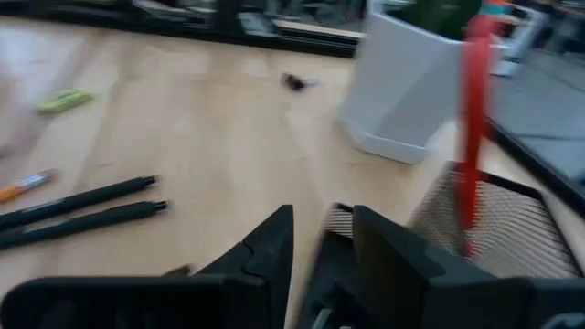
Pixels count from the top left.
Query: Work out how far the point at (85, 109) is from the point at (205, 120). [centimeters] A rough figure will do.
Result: My estimate is 12 centimeters.
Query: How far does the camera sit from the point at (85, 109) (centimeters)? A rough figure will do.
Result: Approximately 29 centimeters.
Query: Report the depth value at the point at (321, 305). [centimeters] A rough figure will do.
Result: Depth: 19 centimeters.
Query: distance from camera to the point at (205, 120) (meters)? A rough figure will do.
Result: Roughly 0.32 meters.
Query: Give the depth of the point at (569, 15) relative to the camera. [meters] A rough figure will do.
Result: I'd estimate 3.98 meters.
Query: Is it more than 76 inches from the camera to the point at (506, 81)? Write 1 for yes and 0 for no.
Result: 1
